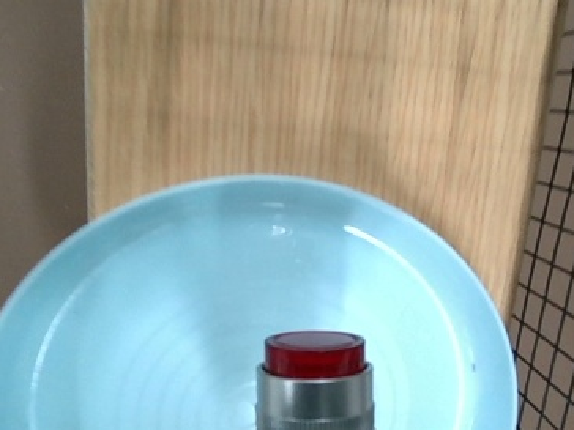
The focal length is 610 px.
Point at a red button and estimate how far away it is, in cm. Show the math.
Pixel: (305, 355)
Edges: (265, 355), (365, 355)
Span in pixels = 365 - 265 = 100 px
Real span: about 2.3 cm
Depth = focal length * real span / span in pixels = 610 * 2.3 / 100 = 14.0 cm
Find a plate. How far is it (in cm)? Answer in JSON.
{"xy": [115, 381], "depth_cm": 21.0}
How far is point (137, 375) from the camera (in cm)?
21.1
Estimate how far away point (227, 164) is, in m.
0.20
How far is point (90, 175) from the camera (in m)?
0.19
